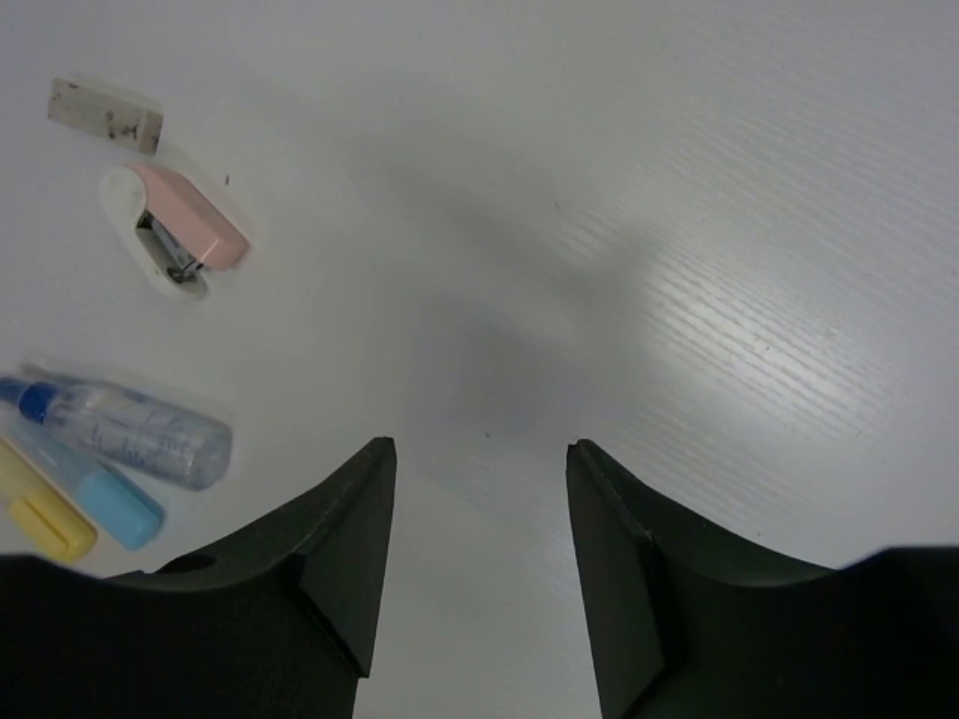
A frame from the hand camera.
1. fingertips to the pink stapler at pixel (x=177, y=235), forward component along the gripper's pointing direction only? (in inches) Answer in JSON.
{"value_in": 5}
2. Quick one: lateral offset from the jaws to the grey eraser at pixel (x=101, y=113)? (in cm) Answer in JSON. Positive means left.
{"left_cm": 19}
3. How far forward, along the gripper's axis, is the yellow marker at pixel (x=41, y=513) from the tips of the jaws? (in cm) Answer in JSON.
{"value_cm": 7}
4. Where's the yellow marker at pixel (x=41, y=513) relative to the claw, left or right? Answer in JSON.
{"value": "left"}
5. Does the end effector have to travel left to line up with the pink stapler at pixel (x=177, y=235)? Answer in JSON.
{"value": true}
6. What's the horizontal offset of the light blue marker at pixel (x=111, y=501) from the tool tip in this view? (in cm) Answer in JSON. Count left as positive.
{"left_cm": 20}
